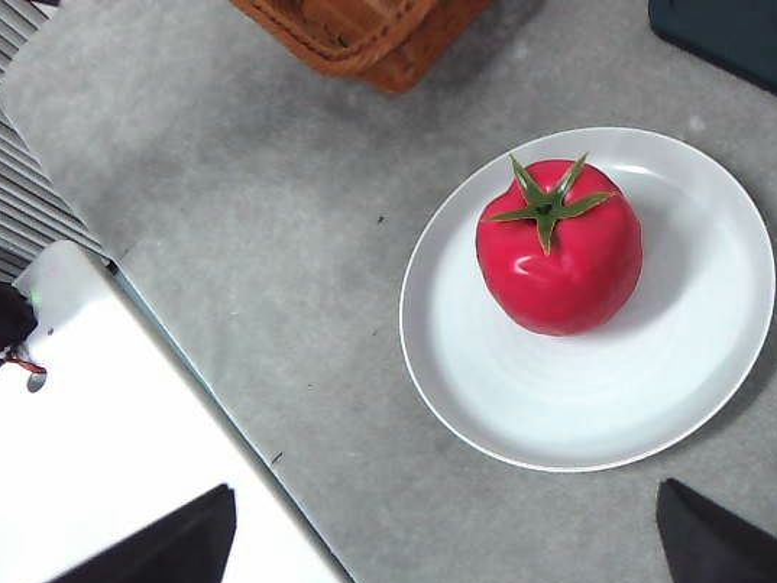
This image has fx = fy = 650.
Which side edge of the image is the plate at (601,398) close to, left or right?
right
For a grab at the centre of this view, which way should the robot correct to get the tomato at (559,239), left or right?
right
